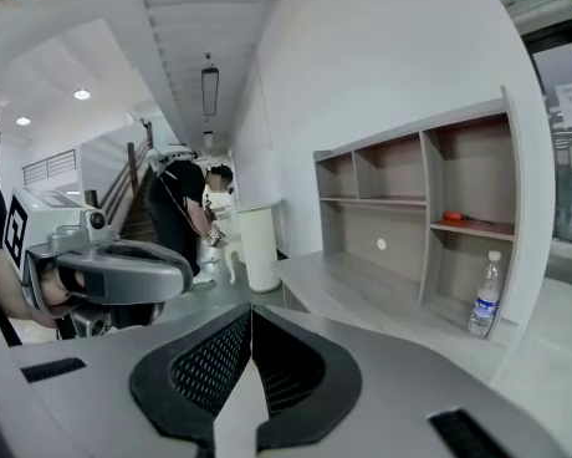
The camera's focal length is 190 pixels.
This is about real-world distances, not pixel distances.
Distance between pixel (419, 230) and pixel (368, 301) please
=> Around 0.32 meters
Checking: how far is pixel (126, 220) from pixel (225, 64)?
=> Around 2.96 meters
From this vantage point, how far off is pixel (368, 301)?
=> Around 0.64 meters
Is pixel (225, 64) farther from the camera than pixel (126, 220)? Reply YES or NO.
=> NO
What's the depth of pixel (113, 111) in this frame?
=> Around 2.52 meters
